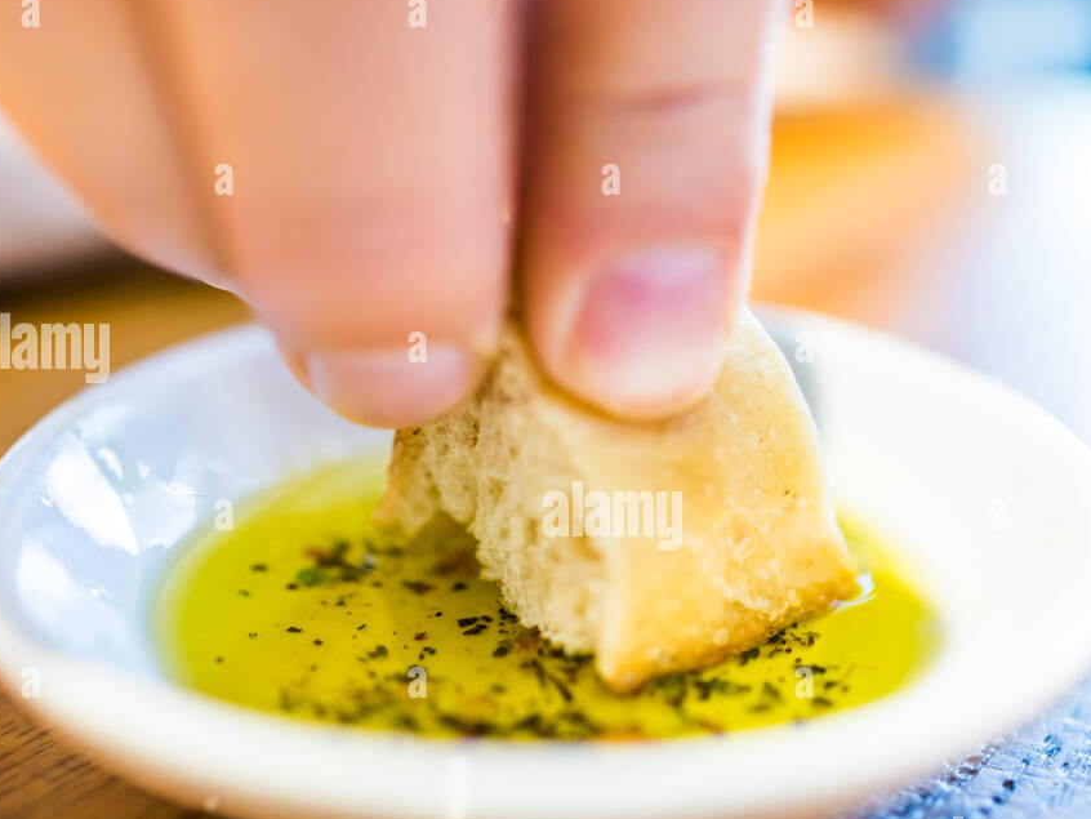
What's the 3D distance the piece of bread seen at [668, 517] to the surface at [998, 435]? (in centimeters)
3.8 centimeters
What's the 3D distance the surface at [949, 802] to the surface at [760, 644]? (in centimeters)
2.7 centimeters
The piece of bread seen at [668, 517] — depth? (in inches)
6.5 inches
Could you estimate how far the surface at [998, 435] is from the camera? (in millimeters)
186 millimeters
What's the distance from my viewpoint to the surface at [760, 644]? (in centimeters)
17.6 centimeters
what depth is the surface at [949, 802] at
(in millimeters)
155 millimeters
